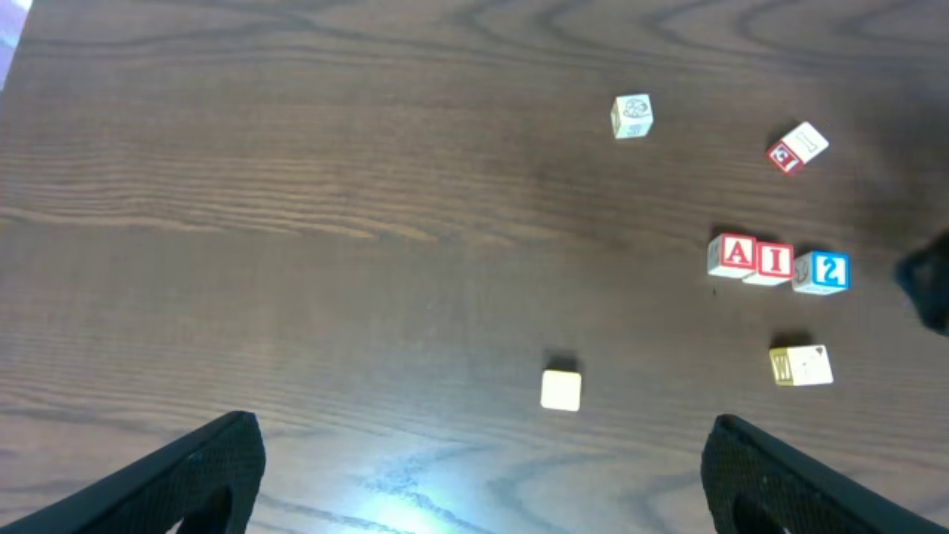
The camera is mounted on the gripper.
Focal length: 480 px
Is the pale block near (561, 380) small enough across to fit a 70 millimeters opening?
Yes
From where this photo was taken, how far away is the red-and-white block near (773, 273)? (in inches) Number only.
15.7
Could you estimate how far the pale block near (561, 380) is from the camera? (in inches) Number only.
15.5
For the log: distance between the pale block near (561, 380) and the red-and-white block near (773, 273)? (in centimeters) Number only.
19.9
